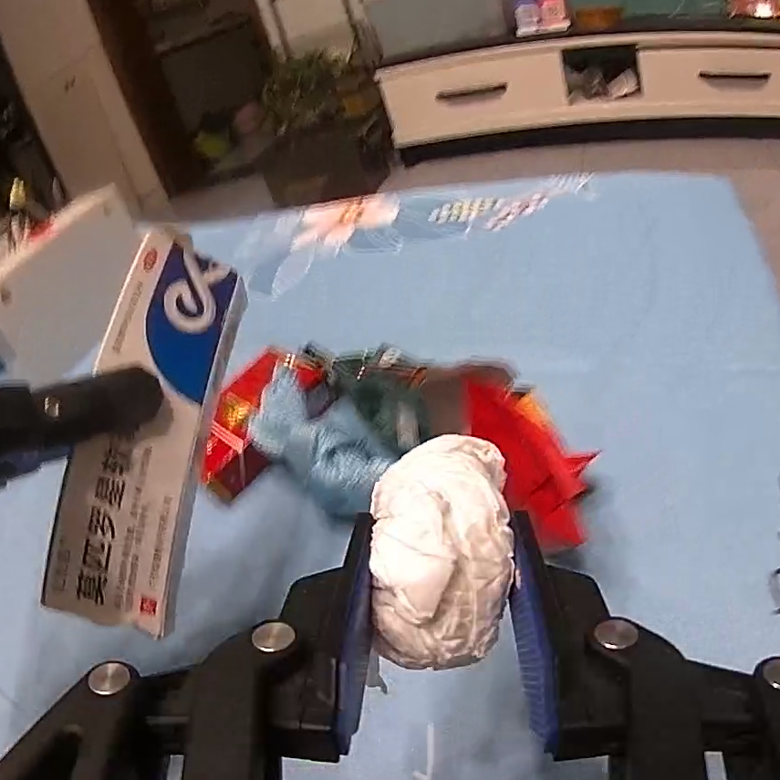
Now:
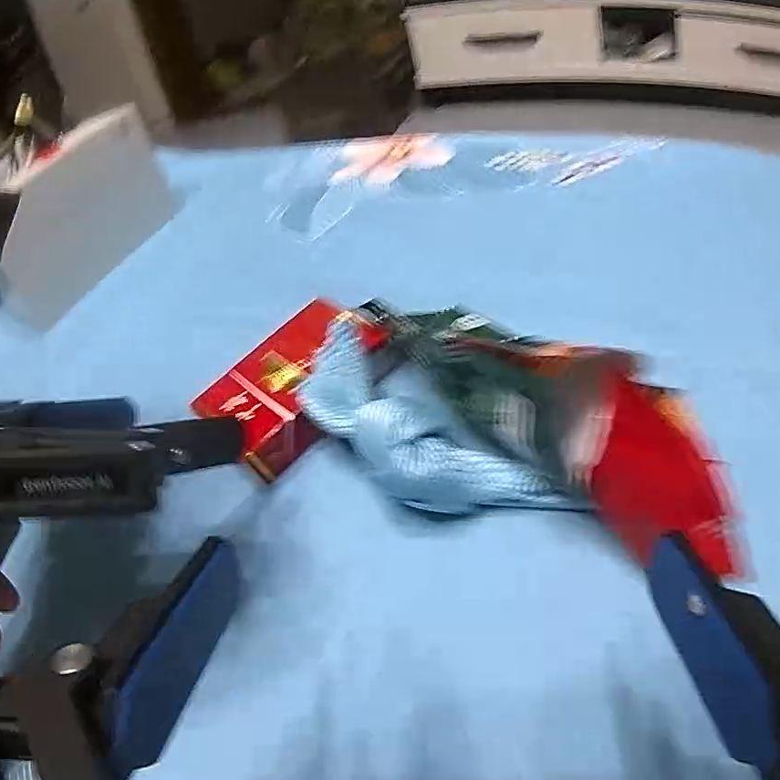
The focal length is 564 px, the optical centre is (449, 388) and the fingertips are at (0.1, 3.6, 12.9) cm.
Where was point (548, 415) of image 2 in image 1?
[426, 422]
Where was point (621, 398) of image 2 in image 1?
[477, 402]
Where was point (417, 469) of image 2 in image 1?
[333, 479]
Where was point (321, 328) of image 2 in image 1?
[269, 371]
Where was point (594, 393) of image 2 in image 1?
[459, 393]
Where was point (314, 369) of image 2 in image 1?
[261, 404]
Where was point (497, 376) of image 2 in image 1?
[393, 395]
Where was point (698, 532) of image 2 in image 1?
[553, 515]
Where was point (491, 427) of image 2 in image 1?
[396, 439]
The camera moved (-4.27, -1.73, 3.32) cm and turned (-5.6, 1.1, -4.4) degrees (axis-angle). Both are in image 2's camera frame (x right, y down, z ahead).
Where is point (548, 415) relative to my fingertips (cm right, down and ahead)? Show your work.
Match in image 1: (426, 422)
Lens distortion: small
Corrected for the turn = (426, 422) rotated by (5.6, -1.1, 4.4) degrees = (415, 365)
Parallax in x = 415 - 548 = -133 px
Pixels from centre = 415 - 449 = -34 px
Depth = (focal length * move right - pixels from centre * move ahead) / parallax = (564 * (-4.27) - (-34) * 3.32) / (-133) = (-2408.28 - (-112.88)) / (-133) = -2295.4 / (-133) = 17.3 cm
Right of the camera = (x - centre x) * depth / focal length = (548 - 449) * 17.3 / 564 = 3.0 cm
Down from the camera = (y - centre y) * depth / focal length = (415 - 388) * 17.3 / 564 = 0.8 cm
From the fingertips = (right, down, depth) - fingertips = (3.0, 0.8, 17.3) - (0.1, 3.6, 12.9) = (2.9, -2.8, 4.4) cm
If I closed now, would that point be between the fingertips? no
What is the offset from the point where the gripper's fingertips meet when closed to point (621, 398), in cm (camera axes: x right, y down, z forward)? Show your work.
Match in image 1: (477, 402)
Lens distortion: small
Corrected for the turn = (477, 402) rotated by (5.6, -1.1, 4.4) degrees = (467, 349)
Parallax in x = 467 - 621 = -154 px
Pixels from centre = 467 - 449 = 18 px
Depth = (focal length * move right - pixels from centre * move ahead) / parallax = (564 * (-4.27) - 18 * 3.32) / (-154) = (-2408.28 - 59.76) / (-154) = -2468.04 / (-154) = 16.0 cm
Right of the camera = (x - centre x) * depth / focal length = (621 - 449) * 16.0 / 564 = 4.9 cm
Down from the camera = (y - centre y) * depth / focal length = (398 - 388) * 16.0 / 564 = 0.3 cm
From the fingertips = (right, down, depth) - fingertips = (4.9, 0.3, 16.0) - (0.1, 3.6, 12.9) = (4.8, -3.3, 3.1) cm
If I closed now, would that point be between the fingertips? no
